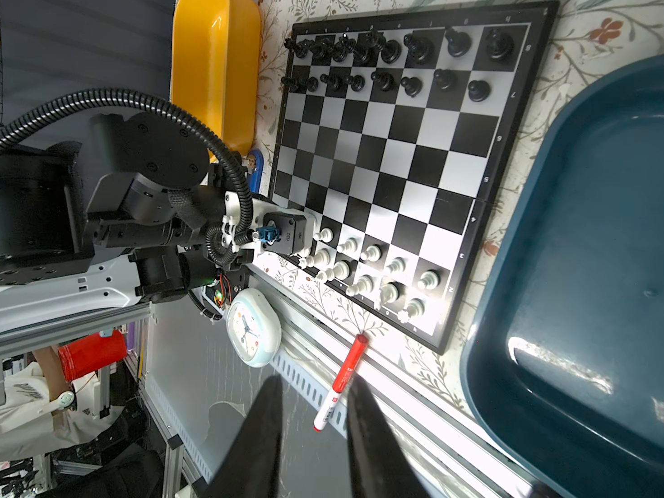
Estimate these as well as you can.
State the lateral offset of the board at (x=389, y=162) with respect to the gripper tips.
Answer: right 79 millimetres
If the gripper moves 400 millimetres in the direction it points, is it still short of the board, or not?
Answer: no
